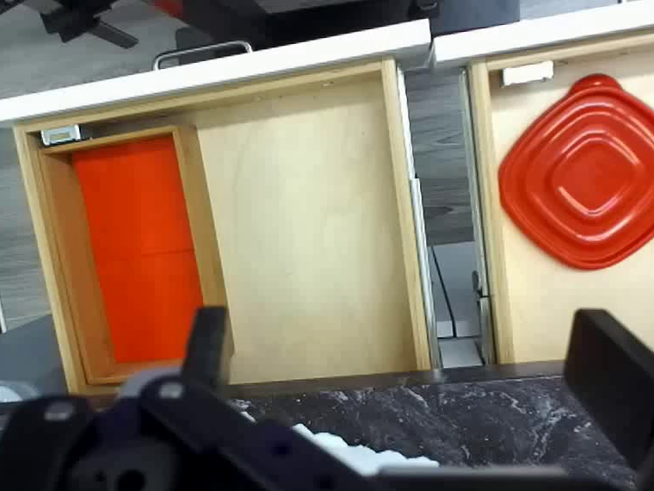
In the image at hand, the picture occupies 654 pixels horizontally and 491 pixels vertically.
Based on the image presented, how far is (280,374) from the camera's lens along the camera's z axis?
0.714 metres

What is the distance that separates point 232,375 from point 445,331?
24.5 centimetres

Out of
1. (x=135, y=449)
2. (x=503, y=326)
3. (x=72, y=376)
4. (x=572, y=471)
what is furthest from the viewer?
(x=72, y=376)

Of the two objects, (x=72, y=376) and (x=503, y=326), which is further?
(x=72, y=376)

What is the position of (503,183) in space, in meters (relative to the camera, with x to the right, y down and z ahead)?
(0.169, -0.059, 0.624)

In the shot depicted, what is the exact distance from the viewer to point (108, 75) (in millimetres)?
1450

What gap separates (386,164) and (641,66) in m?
0.250

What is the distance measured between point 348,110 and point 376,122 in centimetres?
3.1

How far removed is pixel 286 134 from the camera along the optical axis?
0.673 m

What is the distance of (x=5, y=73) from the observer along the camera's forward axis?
147.5 centimetres

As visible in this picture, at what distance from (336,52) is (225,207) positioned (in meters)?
0.221

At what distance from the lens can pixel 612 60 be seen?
0.621m

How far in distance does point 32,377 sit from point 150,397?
87.7 cm

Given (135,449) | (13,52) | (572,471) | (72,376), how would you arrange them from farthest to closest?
(13,52), (72,376), (572,471), (135,449)

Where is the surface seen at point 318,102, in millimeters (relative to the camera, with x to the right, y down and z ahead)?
(-10, -148, 665)

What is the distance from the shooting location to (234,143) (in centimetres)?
68.0

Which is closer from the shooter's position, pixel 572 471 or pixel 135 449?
pixel 135 449

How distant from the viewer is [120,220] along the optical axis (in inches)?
27.18

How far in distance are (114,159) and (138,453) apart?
621 mm

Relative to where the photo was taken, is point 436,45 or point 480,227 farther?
point 480,227

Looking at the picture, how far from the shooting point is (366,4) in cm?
119.0

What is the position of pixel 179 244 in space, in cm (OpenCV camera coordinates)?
(-16.3, -0.1, 68.7)

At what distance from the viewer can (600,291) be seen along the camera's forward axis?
65.6cm
